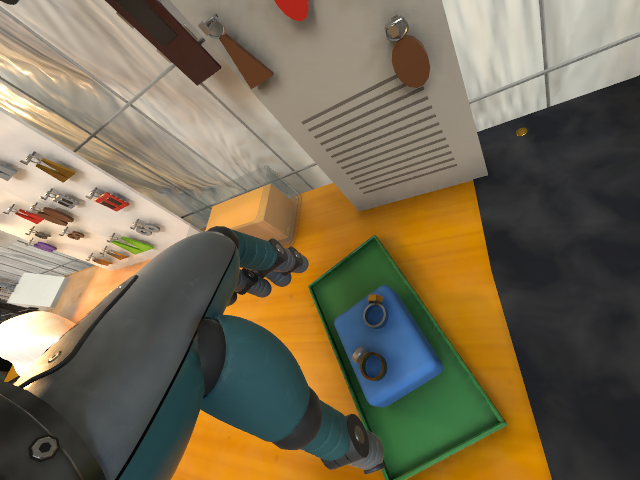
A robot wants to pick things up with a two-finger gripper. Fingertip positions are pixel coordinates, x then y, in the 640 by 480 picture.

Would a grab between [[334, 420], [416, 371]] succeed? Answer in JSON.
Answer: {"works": false, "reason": "finger_hits_object"}

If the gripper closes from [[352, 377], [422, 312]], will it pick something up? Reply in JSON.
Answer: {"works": true}

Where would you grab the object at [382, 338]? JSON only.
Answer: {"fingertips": [[347, 368], [426, 315]]}

